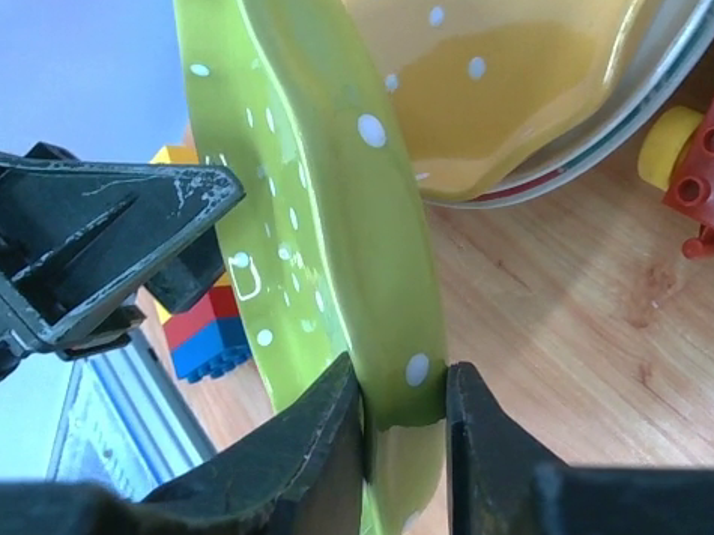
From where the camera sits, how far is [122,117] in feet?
1.634

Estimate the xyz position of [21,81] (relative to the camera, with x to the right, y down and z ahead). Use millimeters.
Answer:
(-213, -119, 444)

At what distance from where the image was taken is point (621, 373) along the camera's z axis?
0.774ft

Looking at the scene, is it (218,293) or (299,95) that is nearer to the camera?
(299,95)

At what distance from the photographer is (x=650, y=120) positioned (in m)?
0.216

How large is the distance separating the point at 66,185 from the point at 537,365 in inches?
7.47

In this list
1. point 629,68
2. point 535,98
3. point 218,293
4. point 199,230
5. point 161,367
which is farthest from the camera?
point 161,367

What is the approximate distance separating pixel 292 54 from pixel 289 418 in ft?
0.265

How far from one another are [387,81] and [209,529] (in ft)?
0.719

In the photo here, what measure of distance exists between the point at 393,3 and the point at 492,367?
155 mm

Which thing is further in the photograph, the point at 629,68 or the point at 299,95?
the point at 629,68

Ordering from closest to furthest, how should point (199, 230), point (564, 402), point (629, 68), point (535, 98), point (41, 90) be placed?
point (629, 68) < point (535, 98) < point (199, 230) < point (564, 402) < point (41, 90)

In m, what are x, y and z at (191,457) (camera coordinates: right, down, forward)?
(-0.120, 0.141, 0.487)

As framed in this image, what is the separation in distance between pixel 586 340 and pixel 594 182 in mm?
62

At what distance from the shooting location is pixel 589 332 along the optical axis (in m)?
0.245

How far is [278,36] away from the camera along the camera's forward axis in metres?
0.145

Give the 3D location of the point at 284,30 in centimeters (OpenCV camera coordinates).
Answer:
(-1.5, -5.2, 14.7)

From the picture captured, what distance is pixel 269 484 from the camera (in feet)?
0.254

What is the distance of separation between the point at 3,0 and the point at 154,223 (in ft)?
0.872

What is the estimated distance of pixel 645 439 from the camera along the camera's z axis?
0.230 m

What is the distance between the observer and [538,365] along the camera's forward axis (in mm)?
263

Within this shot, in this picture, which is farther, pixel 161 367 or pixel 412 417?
pixel 161 367

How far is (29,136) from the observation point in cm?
47.2
